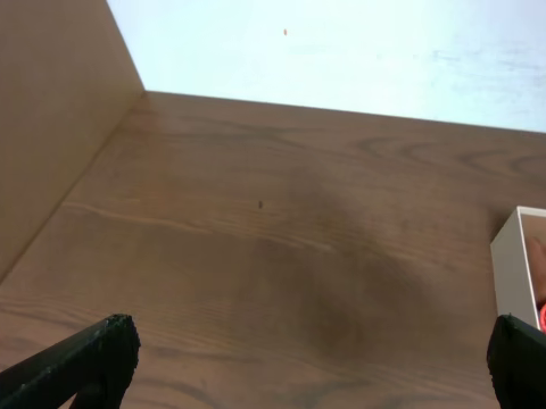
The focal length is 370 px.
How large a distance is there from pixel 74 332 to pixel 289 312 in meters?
0.309

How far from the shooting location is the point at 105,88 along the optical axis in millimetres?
779

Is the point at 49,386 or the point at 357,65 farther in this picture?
the point at 357,65

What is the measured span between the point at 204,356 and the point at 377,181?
0.407 m

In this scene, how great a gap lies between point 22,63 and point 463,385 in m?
0.781

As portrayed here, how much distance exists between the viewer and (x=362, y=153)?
70.9cm

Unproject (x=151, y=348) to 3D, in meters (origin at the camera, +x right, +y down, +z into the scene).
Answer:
(-0.166, 0.199, 0.525)

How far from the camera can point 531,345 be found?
0.231 ft

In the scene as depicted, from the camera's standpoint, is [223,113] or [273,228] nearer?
[273,228]

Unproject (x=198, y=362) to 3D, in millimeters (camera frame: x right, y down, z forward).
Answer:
(-99, 213, 505)

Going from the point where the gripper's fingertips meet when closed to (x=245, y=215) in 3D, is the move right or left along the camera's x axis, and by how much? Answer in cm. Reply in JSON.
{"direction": "left", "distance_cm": 5.5}

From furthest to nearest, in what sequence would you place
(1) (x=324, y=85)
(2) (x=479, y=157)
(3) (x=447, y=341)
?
(1) (x=324, y=85) > (2) (x=479, y=157) > (3) (x=447, y=341)

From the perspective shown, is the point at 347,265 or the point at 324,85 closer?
the point at 347,265

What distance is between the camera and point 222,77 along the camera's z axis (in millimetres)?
818

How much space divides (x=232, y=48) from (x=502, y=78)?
520mm

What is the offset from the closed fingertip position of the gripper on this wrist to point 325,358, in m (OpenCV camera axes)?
(0.064, 0.173, 0.394)

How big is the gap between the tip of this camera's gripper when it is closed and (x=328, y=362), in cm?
43.3

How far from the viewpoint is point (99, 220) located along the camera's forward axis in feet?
2.209

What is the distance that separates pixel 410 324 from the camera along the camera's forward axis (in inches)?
19.78

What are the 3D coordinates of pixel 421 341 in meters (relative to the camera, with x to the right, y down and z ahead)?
(0.203, 0.187, 0.486)

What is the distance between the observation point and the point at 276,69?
76.2 centimetres

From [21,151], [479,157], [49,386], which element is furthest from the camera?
[479,157]

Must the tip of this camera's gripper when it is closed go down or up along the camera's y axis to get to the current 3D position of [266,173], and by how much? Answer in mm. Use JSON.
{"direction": "up", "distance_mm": 93}

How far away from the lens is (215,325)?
1.754ft

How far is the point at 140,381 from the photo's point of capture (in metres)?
0.499

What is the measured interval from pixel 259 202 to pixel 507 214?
16.80 inches

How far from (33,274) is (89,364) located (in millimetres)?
638
